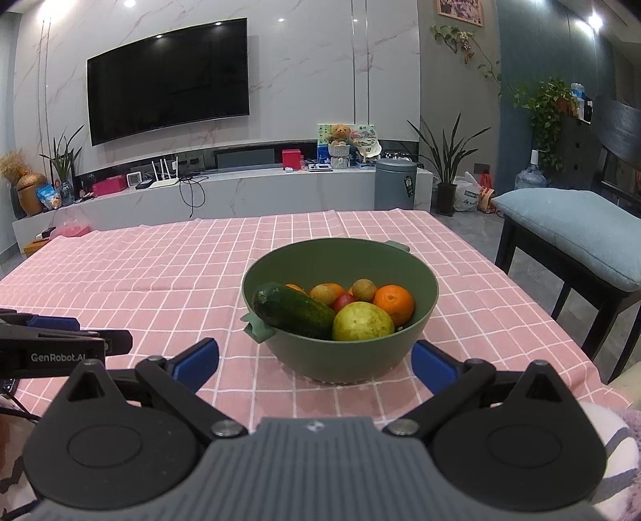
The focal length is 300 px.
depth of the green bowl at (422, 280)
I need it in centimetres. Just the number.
31.0
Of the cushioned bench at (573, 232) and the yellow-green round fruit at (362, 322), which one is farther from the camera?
cushioned bench
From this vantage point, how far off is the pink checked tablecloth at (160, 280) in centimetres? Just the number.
45.0
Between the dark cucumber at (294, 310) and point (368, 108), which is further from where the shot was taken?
point (368, 108)
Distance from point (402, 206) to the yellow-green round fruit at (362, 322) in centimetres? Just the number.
154.5
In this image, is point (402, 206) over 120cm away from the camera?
Yes
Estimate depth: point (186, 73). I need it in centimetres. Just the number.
149.6
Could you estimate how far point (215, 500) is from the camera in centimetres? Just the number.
3.5
